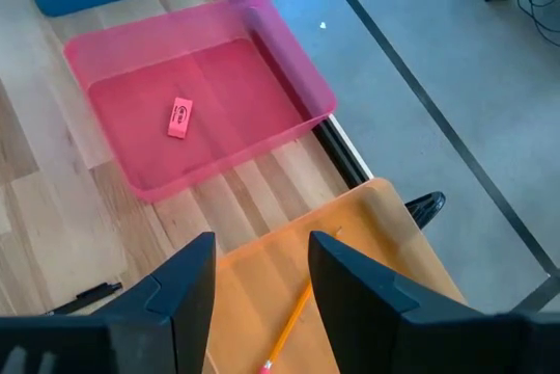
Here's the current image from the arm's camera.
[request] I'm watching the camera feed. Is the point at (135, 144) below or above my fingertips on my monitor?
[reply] above
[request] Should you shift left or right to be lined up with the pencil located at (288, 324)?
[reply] right
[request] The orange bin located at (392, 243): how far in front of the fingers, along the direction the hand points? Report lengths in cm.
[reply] 26 cm
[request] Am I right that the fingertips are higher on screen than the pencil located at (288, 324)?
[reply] yes
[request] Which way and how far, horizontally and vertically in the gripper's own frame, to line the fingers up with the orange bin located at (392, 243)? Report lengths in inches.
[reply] right 7 in, down 6 in
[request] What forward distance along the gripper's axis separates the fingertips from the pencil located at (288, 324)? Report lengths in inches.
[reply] 7 in
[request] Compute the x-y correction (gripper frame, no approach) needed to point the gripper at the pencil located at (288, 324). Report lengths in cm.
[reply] right 5 cm, down 20 cm
